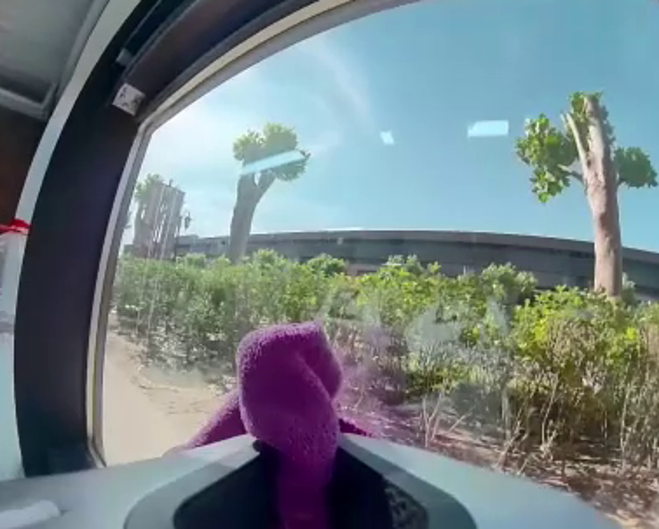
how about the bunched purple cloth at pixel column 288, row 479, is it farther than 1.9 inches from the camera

yes

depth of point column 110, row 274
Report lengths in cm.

I'd say 34.0 centimetres.

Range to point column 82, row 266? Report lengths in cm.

Roughly 30.5 centimetres from the viewpoint.

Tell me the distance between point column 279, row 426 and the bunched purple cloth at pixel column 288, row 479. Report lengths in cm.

Somewhere around 2.2 centimetres.

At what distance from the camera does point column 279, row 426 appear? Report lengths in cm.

Looks like 7.7 centimetres.

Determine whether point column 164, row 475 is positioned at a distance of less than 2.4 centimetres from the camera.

no

